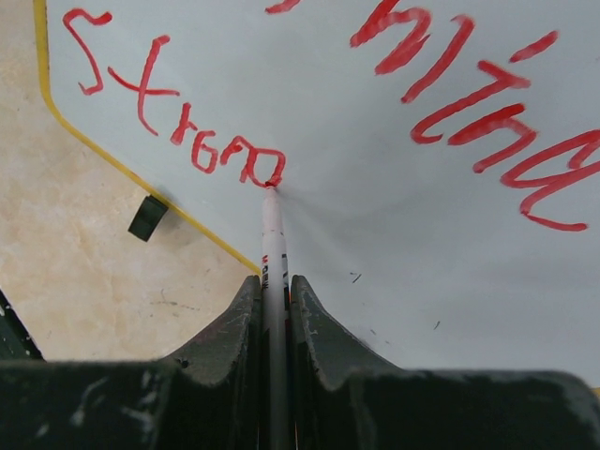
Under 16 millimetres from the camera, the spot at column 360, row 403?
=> no
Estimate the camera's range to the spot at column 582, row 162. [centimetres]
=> The camera is 11.7 centimetres from the spot at column 582, row 162.
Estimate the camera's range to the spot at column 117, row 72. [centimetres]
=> The depth is 17.5 centimetres.
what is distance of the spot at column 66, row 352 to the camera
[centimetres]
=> Maybe 26.4 centimetres.
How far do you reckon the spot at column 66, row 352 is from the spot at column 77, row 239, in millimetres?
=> Estimated: 78 millimetres.
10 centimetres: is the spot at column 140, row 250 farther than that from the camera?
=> yes
